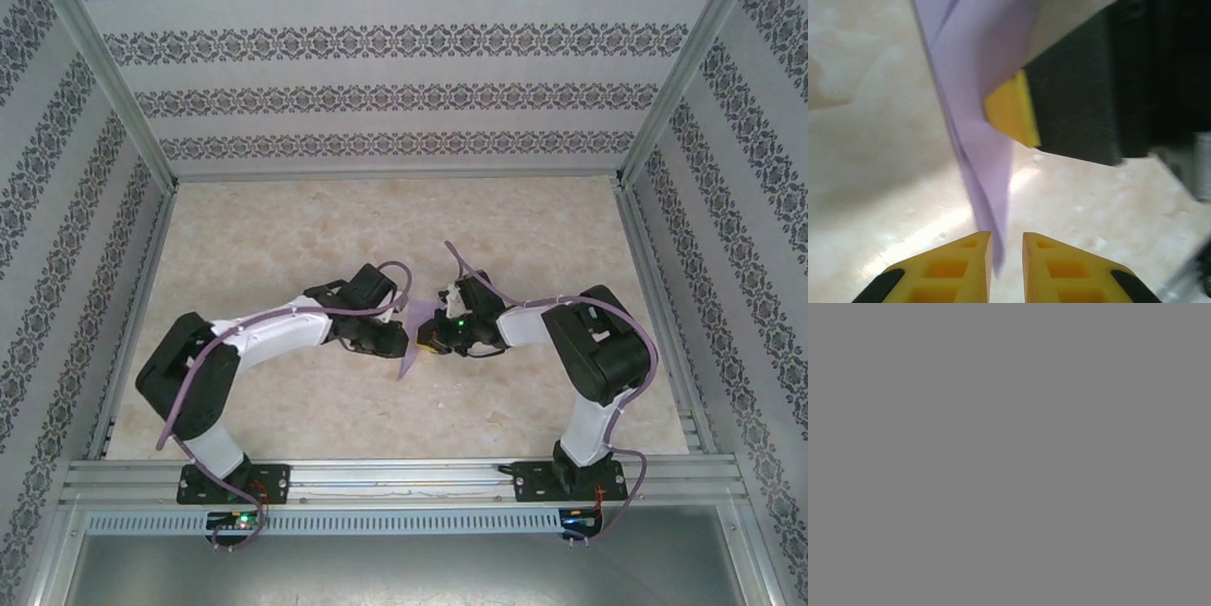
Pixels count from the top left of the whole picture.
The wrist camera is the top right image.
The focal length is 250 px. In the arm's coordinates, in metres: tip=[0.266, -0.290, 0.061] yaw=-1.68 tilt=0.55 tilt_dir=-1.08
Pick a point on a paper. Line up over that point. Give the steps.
Paper: at (978, 126)
Where the gripper would land: (965, 201)
Offset right in the picture ~ 0.008 m
Offset up in the picture ~ 0.042 m
Picture right, in the arm's axes = (cos(yaw), sin(yaw)) = (cos(-1.68), sin(-1.68)) = (-0.109, -0.994)
Picture up, in the arm's axes = (-sin(yaw), cos(yaw)) = (0.994, -0.109)
Move = offset right * picture right + offset up * picture up = 0.008 * (-0.109, -0.994) + 0.042 * (0.994, -0.109) = (0.041, -0.013) m
Goal = tip + move = (0.266, -0.290) + (0.041, -0.013) = (0.307, -0.303) m
Distance to move = sqrt(0.041**2 + (-0.013)**2) = 0.043 m
Lined up before moving (within 0.02 m)? 0.043 >= 0.02, so no
